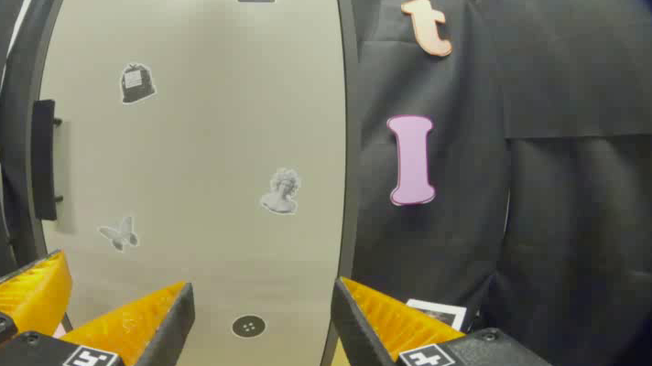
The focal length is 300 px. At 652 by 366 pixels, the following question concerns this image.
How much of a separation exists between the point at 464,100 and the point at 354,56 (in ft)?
2.217

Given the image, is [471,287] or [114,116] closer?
[114,116]

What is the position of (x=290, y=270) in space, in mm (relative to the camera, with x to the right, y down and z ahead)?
(-32, 99, 280)

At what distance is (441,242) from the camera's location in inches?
32.51

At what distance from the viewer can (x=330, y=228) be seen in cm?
28.4

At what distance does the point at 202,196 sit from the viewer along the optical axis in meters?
0.252

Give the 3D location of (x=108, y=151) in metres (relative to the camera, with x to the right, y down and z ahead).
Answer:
(-0.206, -0.034, 0.224)

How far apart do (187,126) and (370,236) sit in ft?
2.133

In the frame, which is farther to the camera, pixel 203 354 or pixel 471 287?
pixel 471 287

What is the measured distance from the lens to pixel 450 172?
810mm

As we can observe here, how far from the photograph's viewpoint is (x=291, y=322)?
0.946 ft

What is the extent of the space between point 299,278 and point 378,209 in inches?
21.14

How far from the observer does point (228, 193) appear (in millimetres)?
258

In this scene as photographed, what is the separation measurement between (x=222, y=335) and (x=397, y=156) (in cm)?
65.7

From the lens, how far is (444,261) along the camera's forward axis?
0.833 metres

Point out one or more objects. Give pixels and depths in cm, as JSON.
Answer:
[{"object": "dark upright handle", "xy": [44, 157], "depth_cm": 19.2}]

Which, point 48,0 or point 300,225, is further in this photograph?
point 48,0

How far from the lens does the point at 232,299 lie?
27.0 centimetres
